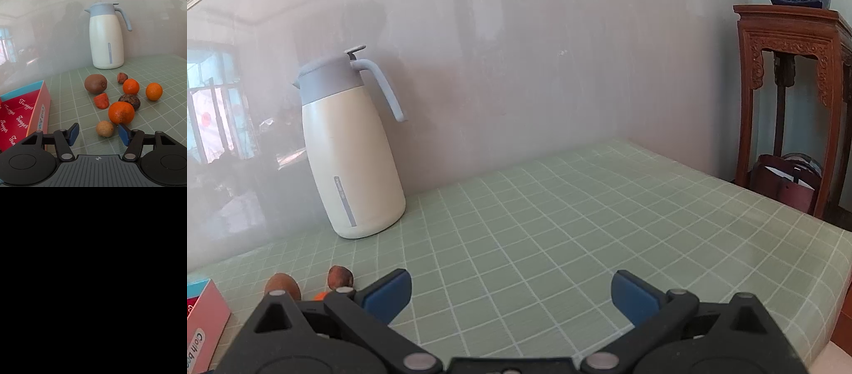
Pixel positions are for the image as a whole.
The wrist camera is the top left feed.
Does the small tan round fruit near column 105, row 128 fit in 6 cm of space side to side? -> yep
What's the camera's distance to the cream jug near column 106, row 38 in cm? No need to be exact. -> 32 cm
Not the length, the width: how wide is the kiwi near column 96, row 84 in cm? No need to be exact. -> 6 cm
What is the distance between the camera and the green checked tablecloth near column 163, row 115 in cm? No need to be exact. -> 18 cm
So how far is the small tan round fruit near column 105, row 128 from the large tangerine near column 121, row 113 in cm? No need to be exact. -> 3 cm
